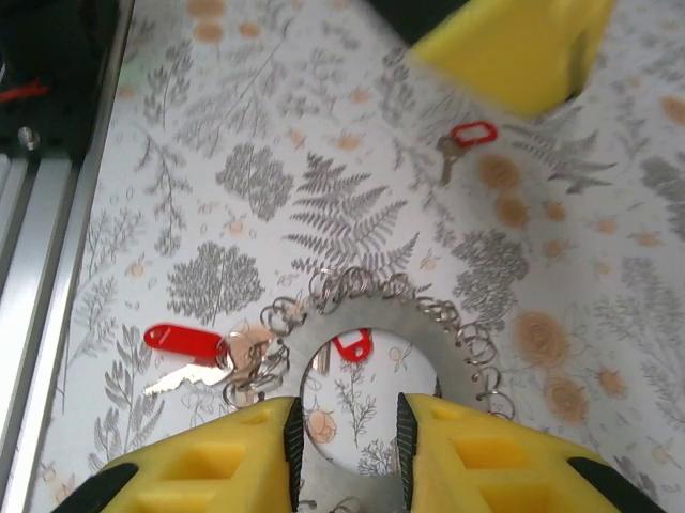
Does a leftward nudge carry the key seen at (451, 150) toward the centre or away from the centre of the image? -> toward the centre
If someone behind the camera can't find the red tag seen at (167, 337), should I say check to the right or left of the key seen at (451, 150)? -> left
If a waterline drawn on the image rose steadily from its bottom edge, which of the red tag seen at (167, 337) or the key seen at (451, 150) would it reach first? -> the red tag
